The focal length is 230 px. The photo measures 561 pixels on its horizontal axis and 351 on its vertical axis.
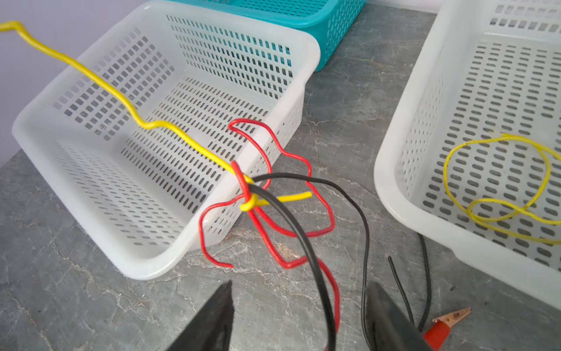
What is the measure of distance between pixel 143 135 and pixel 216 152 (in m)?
0.151

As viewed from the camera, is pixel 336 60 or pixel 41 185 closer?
pixel 336 60

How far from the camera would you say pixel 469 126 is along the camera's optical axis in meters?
0.248

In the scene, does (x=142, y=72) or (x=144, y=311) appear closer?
(x=144, y=311)

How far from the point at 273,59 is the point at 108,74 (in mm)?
275

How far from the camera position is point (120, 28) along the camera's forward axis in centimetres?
37.2

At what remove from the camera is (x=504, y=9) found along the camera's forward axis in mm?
259

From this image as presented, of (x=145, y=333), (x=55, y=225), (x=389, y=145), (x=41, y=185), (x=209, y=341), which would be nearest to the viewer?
(x=209, y=341)

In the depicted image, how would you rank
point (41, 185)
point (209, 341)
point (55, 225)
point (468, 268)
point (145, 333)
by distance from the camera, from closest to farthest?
point (209, 341) < point (468, 268) < point (145, 333) < point (55, 225) < point (41, 185)

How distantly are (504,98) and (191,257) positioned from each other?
41.0 cm

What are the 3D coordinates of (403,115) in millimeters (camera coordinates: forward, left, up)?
(171, -96, 44)

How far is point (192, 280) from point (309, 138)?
0.216 metres

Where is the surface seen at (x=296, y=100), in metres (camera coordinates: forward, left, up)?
(0.210, -0.016, 0.066)

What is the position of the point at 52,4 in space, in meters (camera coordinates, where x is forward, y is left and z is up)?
(0.491, 0.458, 0.324)

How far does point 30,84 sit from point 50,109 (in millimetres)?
273

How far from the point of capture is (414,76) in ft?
0.595

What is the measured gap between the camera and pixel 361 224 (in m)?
0.249

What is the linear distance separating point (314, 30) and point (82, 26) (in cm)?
57.1

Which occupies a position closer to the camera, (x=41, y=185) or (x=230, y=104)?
(x=230, y=104)

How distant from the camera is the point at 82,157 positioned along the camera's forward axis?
0.338m

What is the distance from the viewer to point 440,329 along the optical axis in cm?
18.6

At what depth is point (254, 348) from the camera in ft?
0.773

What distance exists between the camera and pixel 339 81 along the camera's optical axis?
1.105ft
